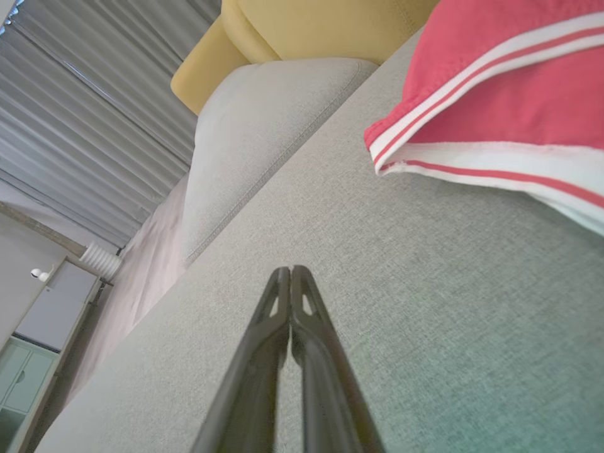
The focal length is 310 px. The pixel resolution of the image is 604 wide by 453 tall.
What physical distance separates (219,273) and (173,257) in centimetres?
174.0

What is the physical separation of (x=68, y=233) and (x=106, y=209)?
1.520 feet

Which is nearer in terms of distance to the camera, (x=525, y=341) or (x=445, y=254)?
(x=525, y=341)

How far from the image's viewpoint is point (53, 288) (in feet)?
7.448

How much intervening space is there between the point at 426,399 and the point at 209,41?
2.777 m

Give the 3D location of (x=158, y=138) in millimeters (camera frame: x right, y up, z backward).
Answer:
(-1543, 947, -3337)

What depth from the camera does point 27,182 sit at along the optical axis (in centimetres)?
318.1

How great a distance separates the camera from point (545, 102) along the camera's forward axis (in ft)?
0.437

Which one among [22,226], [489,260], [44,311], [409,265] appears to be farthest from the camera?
[22,226]

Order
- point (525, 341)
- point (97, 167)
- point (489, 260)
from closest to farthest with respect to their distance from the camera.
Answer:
point (525, 341)
point (489, 260)
point (97, 167)

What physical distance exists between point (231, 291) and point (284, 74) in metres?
0.743

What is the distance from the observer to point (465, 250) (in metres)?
0.156

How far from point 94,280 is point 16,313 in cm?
59.9

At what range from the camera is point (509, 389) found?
0.113 meters

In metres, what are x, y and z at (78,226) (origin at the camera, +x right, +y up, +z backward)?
(-2.616, 0.001, -3.494)

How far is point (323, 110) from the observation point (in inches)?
22.27

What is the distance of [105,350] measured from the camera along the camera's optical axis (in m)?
1.817

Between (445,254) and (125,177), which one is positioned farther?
(125,177)

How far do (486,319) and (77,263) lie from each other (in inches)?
129.07

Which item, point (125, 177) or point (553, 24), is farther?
point (125, 177)

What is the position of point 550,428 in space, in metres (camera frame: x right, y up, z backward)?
(0.084, -0.068, -0.100)

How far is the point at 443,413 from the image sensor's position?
121 millimetres

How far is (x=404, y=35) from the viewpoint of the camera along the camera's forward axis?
0.514 metres
